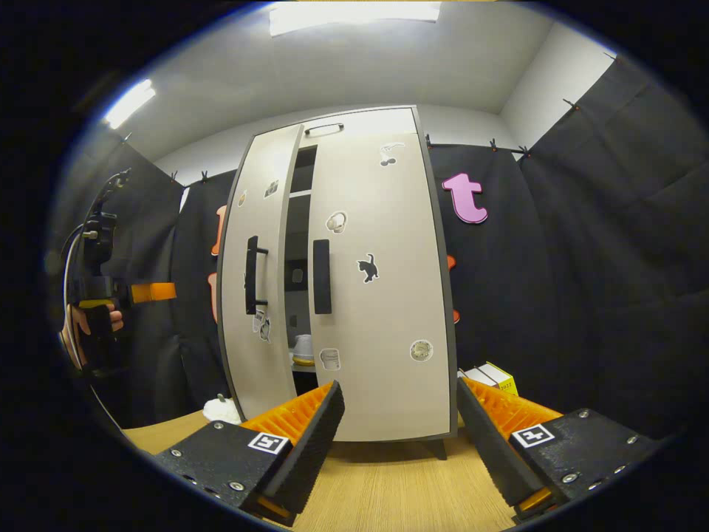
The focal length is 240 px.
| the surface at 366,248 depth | 447 millimeters |
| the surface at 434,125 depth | 1586 millimeters |
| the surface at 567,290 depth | 650 millimeters |
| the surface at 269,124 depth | 1863 millimeters |
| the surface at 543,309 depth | 715 millimeters |
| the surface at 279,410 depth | 97 millimeters |
